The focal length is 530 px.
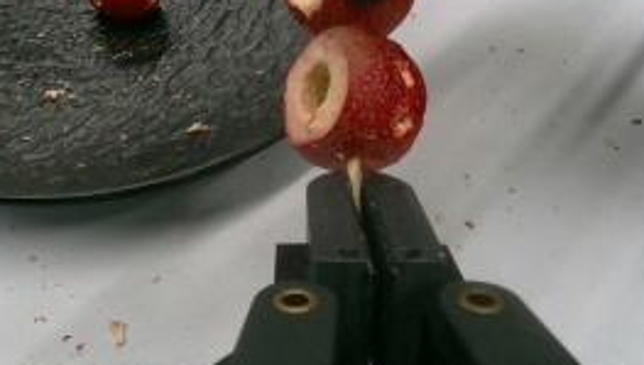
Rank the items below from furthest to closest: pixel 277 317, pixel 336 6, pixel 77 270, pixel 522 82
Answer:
1. pixel 522 82
2. pixel 77 270
3. pixel 336 6
4. pixel 277 317

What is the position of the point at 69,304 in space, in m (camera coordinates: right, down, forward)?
(-0.072, 0.035, 0.149)

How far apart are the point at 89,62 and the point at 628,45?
239mm

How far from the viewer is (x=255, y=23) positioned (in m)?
0.21

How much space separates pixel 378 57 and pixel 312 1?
0.02 meters

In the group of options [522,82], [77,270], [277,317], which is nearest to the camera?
[277,317]

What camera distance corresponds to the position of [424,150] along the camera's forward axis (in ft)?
0.66

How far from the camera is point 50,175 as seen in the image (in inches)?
5.91

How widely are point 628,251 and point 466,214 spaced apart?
0.182 ft

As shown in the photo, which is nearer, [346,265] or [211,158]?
[346,265]

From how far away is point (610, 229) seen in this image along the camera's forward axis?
189 millimetres

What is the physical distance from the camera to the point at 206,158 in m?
0.16

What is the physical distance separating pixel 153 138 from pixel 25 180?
1.55 inches

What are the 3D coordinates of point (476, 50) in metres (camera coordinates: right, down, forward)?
(0.068, -0.059, 0.240)

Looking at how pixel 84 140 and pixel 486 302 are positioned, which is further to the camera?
pixel 84 140

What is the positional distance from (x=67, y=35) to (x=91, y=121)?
0.164 feet

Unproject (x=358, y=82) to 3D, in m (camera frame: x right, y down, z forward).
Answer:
(0.006, -0.016, 0.088)

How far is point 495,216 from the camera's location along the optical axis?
7.31 inches

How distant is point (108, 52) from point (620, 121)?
206mm

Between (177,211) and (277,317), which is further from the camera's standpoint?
(177,211)

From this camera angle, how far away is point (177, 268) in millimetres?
160

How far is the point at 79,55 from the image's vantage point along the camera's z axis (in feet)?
0.64

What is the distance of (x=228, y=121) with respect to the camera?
174 millimetres
